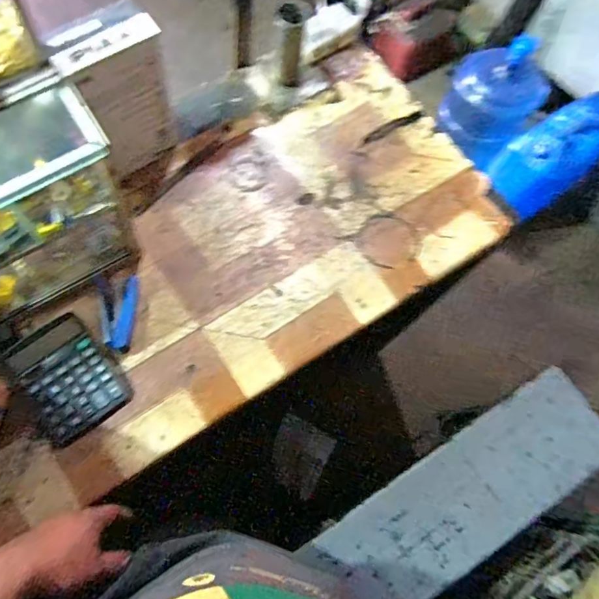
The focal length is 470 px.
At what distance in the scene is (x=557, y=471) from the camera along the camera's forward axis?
107.9cm

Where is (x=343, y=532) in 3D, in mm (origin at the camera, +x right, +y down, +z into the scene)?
(77, 459, 950)

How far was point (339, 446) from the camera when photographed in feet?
3.25

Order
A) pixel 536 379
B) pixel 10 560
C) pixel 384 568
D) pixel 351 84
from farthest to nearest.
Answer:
pixel 536 379, pixel 384 568, pixel 351 84, pixel 10 560

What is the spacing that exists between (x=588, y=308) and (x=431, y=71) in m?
1.09

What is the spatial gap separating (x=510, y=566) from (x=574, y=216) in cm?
129.2

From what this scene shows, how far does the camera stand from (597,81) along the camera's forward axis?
1747mm

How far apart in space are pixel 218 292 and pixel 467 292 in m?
0.67

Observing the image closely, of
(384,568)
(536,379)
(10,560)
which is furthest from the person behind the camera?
(536,379)

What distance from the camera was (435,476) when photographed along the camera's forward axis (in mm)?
1024

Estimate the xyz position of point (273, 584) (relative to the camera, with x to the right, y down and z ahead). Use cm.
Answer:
(-2.3, 22.2, 36.5)

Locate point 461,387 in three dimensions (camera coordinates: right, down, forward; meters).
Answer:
(0.343, 0.197, 1.122)

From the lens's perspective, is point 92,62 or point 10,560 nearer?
point 10,560

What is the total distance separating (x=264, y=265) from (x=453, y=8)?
5.526 feet

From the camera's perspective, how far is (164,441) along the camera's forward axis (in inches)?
24.17

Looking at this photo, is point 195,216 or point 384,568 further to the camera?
point 384,568

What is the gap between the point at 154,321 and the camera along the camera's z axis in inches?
25.93

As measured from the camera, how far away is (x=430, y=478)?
3.346 ft

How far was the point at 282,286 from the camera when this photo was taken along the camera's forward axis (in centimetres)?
71.0

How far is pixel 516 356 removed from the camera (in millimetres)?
1097

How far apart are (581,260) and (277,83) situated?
5.027 feet

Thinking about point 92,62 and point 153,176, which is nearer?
point 92,62

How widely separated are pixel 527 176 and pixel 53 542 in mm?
1617
